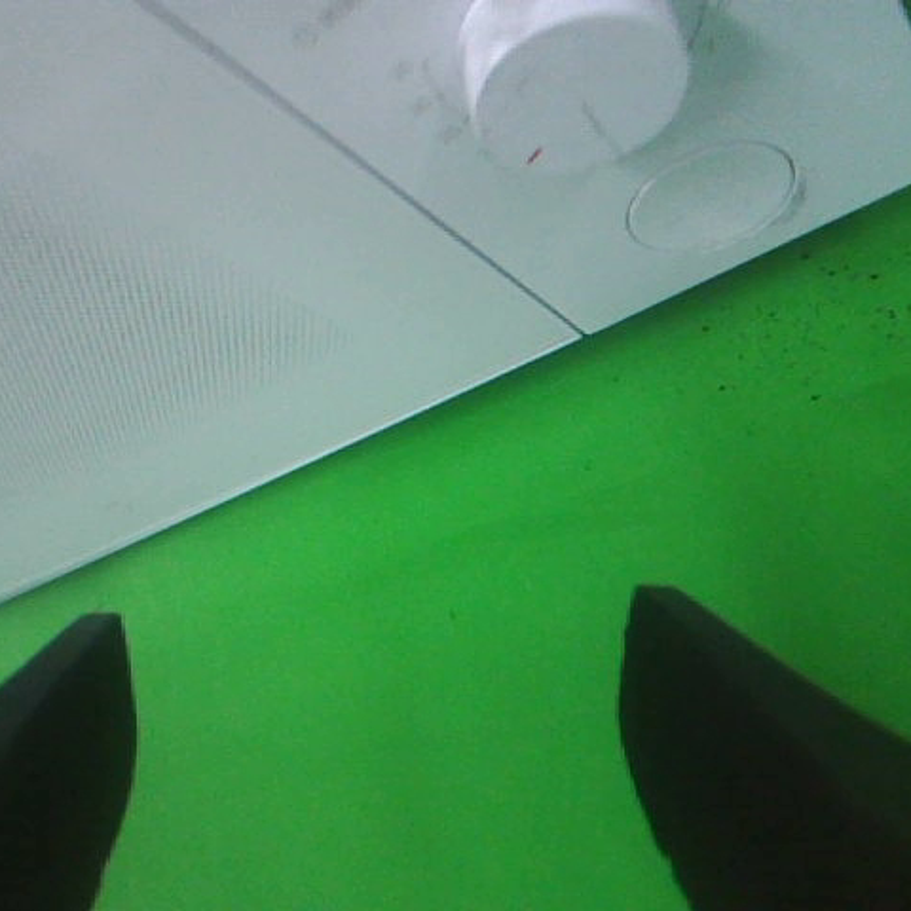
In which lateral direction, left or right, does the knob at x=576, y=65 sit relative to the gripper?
right
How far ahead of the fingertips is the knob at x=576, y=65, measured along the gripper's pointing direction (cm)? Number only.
6.3
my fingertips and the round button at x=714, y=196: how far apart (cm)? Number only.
13.8
